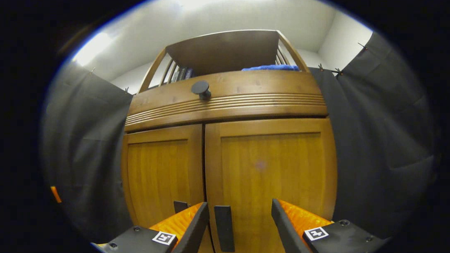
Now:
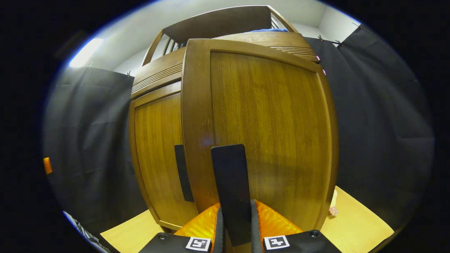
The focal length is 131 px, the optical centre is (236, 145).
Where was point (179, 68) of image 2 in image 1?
[178, 109]
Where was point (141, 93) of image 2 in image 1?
[136, 129]
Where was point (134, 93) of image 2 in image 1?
[129, 125]
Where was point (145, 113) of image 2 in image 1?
[139, 152]
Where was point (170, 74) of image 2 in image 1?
[168, 115]
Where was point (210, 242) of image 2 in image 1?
on the gripper
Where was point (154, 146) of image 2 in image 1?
[149, 191]
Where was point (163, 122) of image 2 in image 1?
[158, 170]
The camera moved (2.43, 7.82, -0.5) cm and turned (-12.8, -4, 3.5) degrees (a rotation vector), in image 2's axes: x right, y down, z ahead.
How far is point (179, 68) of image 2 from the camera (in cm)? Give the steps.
In image 1: (178, 109)
Lens distortion: too large to triangulate
Depth by eye ≈ 26.7 cm
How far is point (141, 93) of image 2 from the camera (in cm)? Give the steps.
In image 1: (136, 129)
Lens distortion: too large to triangulate
Depth by eye ≈ 28.8 cm
